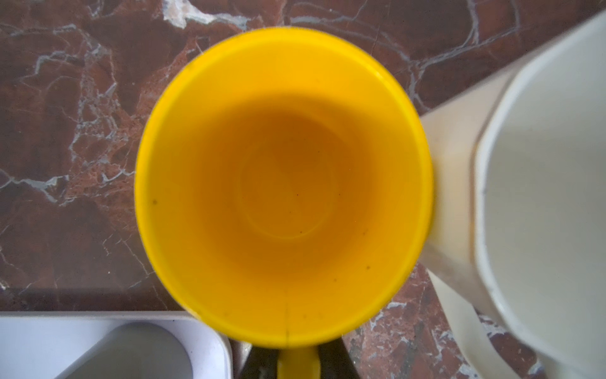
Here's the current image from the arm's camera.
**Question:** Report the depth value at pixel (306, 305).
(1) 4.2 cm (2) 7.1 cm (3) 20.6 cm (4) 12.1 cm
**Answer:** 2

**Question:** Pixel (58, 319) is less than 30 cm from camera, true?
(1) Yes (2) No
**Answer:** 1

**Question:** Looking at this photo, what's the depth of pixel (55, 61)?
(1) 7.3 cm (2) 24.0 cm (3) 10.9 cm (4) 16.1 cm
**Answer:** 4

**Question:** What distance is pixel (403, 24) from the camera at?
(1) 8.1 cm (2) 15.4 cm
**Answer:** 2

**Question:** Pixel (141, 64) — depth?
(1) 4.1 cm (2) 8.1 cm (3) 2.1 cm (4) 16.0 cm
**Answer:** 4

**Question:** Camera distance of pixel (107, 206)?
(1) 16.6 cm (2) 69.1 cm (3) 33.8 cm
**Answer:** 1

**Question:** how far apart pixel (107, 206) and pixel (55, 61)
(1) 18.1 cm (2) 29.9 cm (3) 11.0 cm (4) 6.6 cm
**Answer:** 3

**Question:** Estimate how far pixel (58, 319) lies from pixel (306, 305) in the physical scene.
(1) 22.2 cm (2) 36.1 cm
**Answer:** 1

